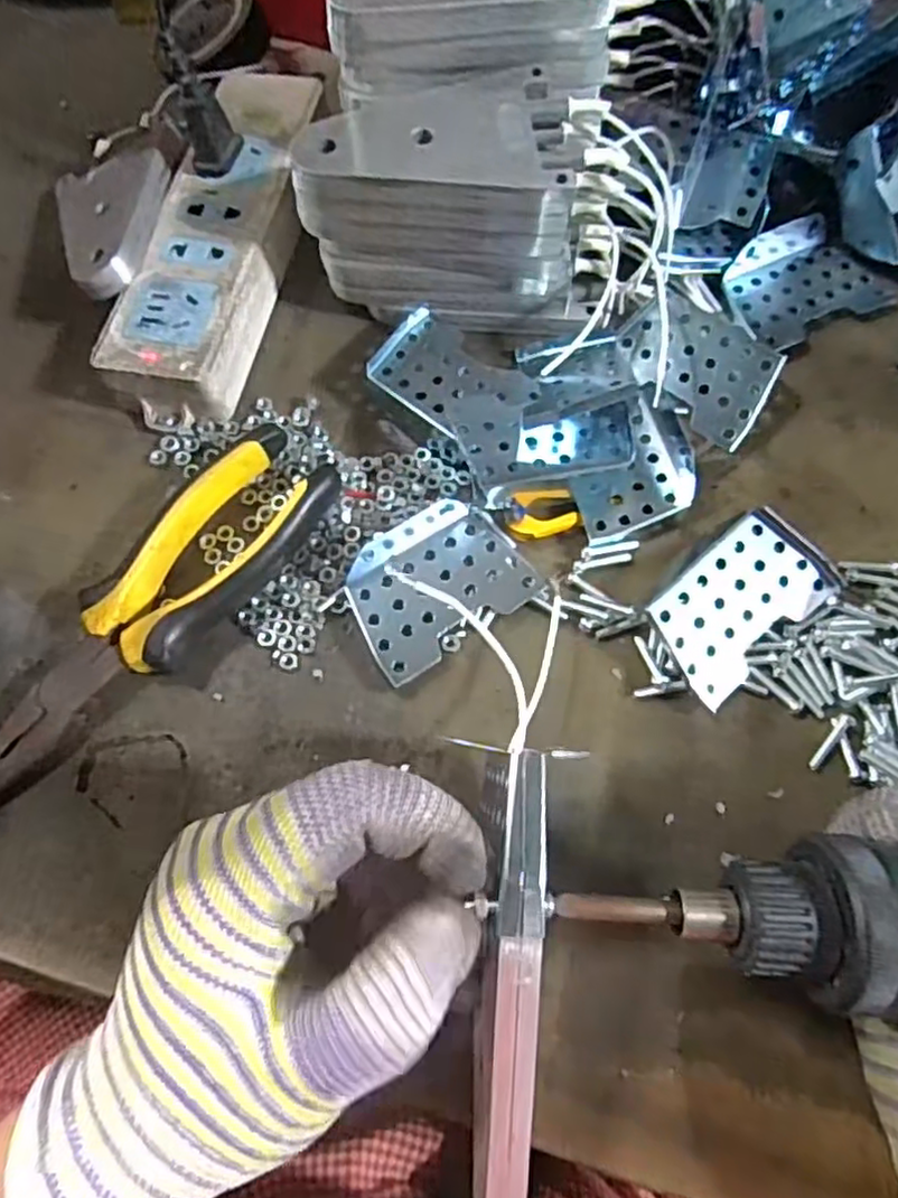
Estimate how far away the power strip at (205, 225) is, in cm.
34.6
